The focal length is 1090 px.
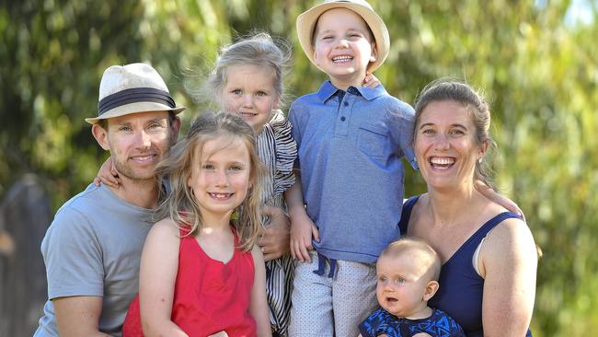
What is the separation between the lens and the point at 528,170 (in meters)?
7.02

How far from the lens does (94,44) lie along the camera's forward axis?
21.5 feet

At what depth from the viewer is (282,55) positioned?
4277 mm

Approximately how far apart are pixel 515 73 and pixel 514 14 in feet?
1.34

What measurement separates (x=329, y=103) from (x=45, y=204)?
412 cm

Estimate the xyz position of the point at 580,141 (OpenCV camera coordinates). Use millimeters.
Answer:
(1848, -178, 7141)

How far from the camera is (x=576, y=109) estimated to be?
7113 mm

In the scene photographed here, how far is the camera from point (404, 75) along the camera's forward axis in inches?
268

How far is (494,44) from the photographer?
6.96 metres

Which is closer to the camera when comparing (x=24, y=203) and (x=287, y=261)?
(x=287, y=261)

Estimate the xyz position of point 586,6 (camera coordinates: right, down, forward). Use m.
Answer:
(1.96, -1.10, 7.41)

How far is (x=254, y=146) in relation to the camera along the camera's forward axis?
383 cm

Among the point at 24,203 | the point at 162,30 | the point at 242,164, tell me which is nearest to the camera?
the point at 242,164

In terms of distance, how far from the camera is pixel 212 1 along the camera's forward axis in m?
6.55

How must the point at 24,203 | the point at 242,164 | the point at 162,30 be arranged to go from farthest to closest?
the point at 24,203, the point at 162,30, the point at 242,164

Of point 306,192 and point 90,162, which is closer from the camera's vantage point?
point 306,192

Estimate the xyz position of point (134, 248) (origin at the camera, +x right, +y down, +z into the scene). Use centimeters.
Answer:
(-58, 28, 385)

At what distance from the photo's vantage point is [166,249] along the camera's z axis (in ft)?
12.0

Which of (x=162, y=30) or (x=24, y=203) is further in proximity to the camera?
(x=24, y=203)

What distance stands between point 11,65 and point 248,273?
3.65 metres

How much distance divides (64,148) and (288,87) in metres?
2.71

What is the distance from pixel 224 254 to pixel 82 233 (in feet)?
1.62

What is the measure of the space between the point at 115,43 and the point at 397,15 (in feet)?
5.81
